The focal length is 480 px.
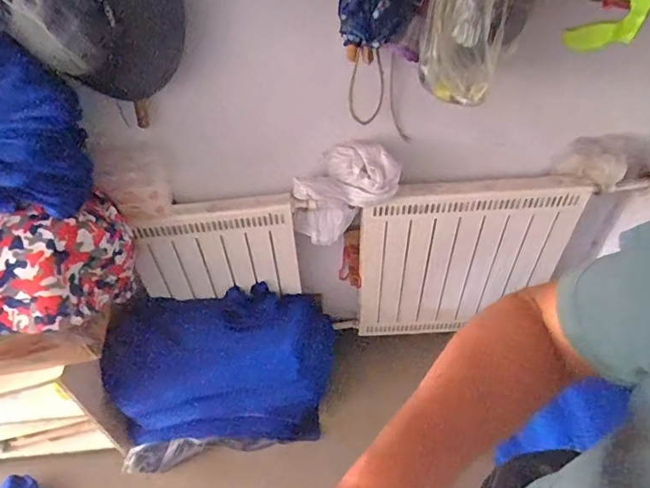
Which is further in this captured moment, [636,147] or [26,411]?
[26,411]

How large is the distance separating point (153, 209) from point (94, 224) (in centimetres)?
21.9

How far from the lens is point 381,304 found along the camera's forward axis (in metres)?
1.506

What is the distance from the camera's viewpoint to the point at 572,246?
4.532 ft

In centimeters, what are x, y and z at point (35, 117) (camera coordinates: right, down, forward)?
(-50.5, -22.0, 82.2)

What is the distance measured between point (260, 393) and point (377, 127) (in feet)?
2.824

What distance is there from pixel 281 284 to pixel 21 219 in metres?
0.705

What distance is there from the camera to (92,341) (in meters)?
1.032

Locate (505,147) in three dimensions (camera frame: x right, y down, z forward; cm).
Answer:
(44.5, -23.7, 118.8)

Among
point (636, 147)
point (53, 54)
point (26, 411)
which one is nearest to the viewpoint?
point (53, 54)

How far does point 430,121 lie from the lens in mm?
1130

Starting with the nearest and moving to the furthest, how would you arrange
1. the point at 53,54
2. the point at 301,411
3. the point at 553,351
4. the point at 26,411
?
the point at 553,351 < the point at 53,54 < the point at 26,411 < the point at 301,411

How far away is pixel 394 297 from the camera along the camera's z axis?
1490 millimetres

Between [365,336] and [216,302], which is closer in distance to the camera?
[216,302]

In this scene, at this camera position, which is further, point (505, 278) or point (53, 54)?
point (505, 278)

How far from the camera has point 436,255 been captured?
136.5 cm

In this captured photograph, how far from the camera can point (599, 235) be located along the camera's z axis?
53.28 inches

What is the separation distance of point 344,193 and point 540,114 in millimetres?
484

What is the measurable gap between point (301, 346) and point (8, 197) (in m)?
0.921

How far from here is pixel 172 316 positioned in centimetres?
137.4

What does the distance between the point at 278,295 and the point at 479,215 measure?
614 mm

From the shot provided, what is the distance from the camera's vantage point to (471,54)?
0.798 metres

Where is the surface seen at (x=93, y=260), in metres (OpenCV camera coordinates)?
(-0.474, 0.034, 0.967)
